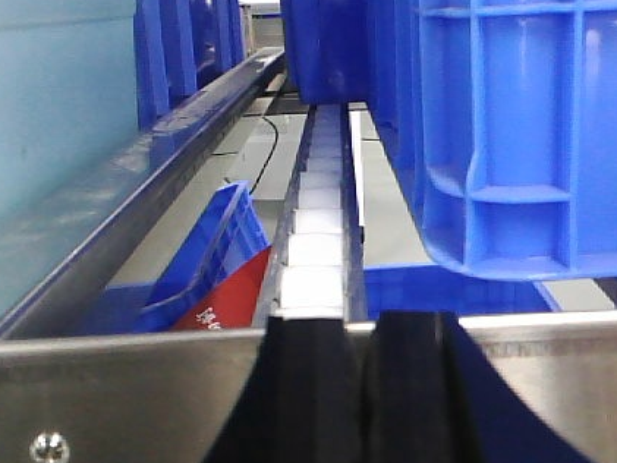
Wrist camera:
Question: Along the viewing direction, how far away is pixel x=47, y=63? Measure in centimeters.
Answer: 33.9 centimetres

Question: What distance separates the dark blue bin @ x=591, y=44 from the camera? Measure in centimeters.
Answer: 20.9 centimetres

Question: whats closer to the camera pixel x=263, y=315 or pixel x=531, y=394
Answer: pixel x=531, y=394

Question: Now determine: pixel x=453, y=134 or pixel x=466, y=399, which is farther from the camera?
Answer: pixel x=453, y=134

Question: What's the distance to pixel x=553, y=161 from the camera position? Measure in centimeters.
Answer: 22.3 centimetres

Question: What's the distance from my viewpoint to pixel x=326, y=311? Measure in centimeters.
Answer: 25.2 centimetres

